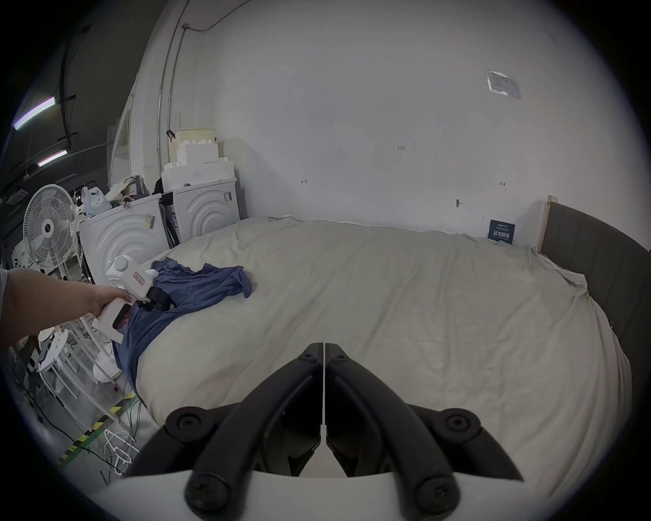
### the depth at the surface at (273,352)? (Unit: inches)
Around 12.5in

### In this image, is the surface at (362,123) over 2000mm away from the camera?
No

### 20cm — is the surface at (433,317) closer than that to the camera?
No

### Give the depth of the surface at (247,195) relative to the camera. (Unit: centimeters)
Around 154.3cm

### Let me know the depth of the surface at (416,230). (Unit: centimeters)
Around 105.0cm

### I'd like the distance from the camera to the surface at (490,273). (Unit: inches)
Around 19.3in

